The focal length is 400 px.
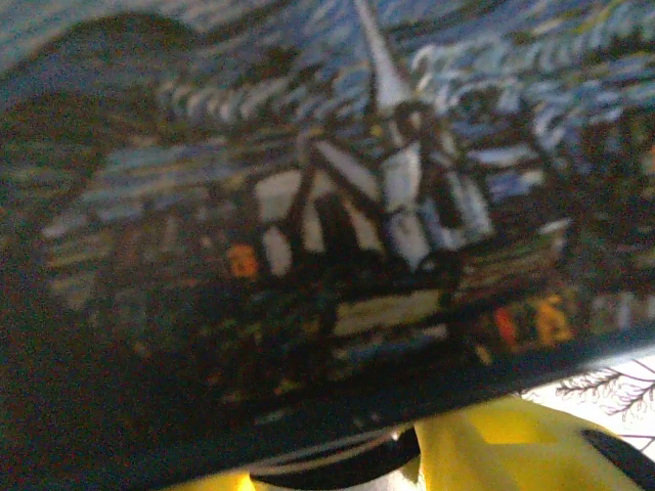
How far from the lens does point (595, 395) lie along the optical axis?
0.331ft

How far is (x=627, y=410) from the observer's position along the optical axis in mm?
100

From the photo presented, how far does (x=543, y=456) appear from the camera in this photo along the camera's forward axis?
6.1 centimetres

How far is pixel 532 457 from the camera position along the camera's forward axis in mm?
61

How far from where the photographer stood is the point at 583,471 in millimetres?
58

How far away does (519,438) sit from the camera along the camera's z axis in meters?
0.070
